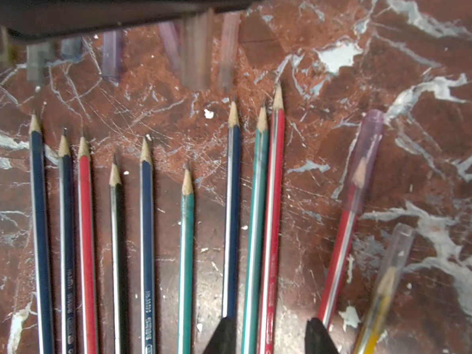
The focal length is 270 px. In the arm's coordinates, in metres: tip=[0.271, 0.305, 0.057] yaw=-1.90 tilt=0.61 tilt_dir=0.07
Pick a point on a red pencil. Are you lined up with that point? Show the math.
Red pencil: at (84, 159)
Going straight down, the gripper lands at: (293, 288)
Offset right in the picture ≈ -0.135 m
Offset up in the picture ≈ 0.066 m
Picture right, in the arm's axes = (cos(yaw), sin(yaw)) = (cos(-1.90), sin(-1.90)) = (-0.323, -0.946)
Picture up, in the arm's axes = (-sin(yaw), cos(yaw)) = (0.946, -0.323)
Move = offset right × picture right + offset up × picture up = -0.135 × (-0.323, -0.946) + 0.066 × (0.946, -0.323) = (0.106, 0.106) m
New position = tip + move = (0.271, 0.305) + (0.106, 0.106) = (0.377, 0.411) m
Distance to move = √(0.106² + 0.106²) = 0.150 m
Lined up (within 0.02 m)? 0.150 ≥ 0.02, so no
